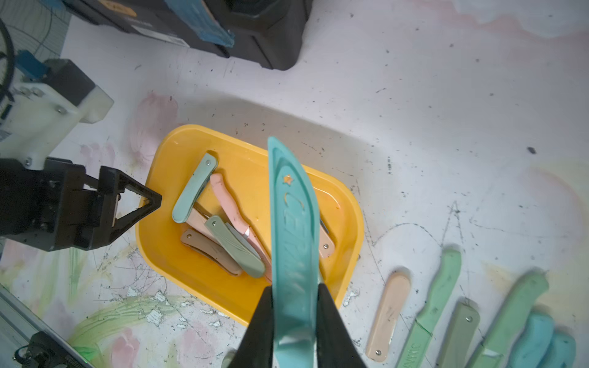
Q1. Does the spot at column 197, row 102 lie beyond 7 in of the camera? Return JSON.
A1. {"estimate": true}

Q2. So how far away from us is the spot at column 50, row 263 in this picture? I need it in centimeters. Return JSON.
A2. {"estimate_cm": 36.1}

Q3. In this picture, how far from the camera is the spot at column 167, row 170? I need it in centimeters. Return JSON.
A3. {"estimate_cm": 25.5}

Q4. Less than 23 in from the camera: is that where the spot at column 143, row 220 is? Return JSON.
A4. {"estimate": true}

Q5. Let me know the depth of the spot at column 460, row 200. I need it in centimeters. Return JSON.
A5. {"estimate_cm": 22.8}

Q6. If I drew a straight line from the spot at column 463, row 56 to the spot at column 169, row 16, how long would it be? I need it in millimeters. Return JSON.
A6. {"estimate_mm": 325}

